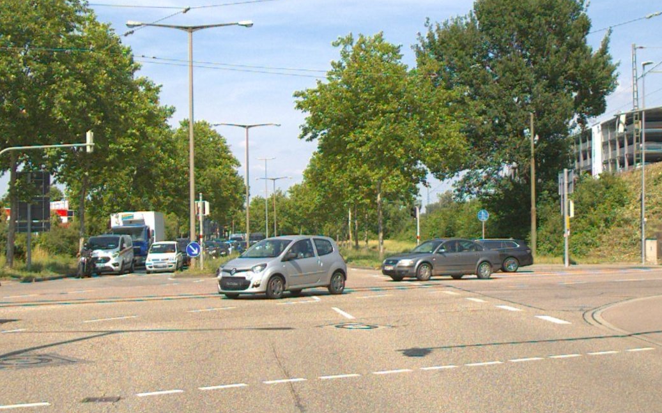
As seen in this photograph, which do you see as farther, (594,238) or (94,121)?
(594,238)

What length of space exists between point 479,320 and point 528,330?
206 centimetres

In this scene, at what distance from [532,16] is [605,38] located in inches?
284

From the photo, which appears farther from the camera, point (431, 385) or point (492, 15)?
point (492, 15)

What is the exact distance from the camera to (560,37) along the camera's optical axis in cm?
6641

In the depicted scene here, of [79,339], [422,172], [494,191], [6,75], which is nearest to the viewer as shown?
[79,339]

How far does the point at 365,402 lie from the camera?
30.3 ft

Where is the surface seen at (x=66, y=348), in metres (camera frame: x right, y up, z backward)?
(-3.48, -1.79, -13.54)

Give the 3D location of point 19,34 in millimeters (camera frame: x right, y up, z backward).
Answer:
(-13927, 7339, -46368)

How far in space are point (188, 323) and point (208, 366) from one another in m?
5.93

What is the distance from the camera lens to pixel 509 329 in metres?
16.1

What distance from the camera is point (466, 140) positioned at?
214 ft

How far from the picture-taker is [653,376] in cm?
1097

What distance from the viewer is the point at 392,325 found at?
17.0 metres

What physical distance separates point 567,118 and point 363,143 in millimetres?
12425

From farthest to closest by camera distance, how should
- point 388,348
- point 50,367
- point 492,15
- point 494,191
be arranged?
point 494,191 > point 492,15 > point 388,348 > point 50,367

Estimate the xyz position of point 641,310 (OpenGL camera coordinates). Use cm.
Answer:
(591, -189, -1961)

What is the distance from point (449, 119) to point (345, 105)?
5945 millimetres

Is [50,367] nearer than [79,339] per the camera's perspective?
Yes

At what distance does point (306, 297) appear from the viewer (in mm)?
25259

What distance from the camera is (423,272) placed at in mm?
35655

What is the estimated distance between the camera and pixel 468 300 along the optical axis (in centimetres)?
2338

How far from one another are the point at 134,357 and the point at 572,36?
57.7 metres
